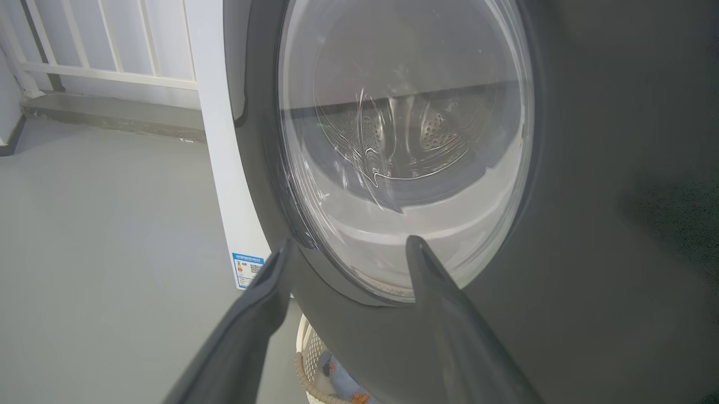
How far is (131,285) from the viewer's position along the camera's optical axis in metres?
0.60

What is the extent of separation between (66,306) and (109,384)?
22.7cm

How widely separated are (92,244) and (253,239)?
1.693 ft

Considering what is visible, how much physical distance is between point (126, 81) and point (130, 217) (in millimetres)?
674

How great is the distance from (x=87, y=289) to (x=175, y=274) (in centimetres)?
17.3

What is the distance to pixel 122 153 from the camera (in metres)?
1.05

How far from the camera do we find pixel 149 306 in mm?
569

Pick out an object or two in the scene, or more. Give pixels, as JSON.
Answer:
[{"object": "white railing", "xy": [109, 74]}]

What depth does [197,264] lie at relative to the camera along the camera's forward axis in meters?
0.68

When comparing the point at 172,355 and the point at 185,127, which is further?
the point at 185,127

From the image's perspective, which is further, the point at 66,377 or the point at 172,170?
the point at 172,170

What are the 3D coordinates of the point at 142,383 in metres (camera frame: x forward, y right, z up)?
(0.449, -0.363, -0.315)

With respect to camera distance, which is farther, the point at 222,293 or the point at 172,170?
the point at 172,170

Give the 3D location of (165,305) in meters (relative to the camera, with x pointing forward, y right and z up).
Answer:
(0.576, -0.406, -0.230)

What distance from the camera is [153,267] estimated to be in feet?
2.14

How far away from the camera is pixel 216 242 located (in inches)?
29.25

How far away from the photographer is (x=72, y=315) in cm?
52.6

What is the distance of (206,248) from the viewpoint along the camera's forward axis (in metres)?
0.73
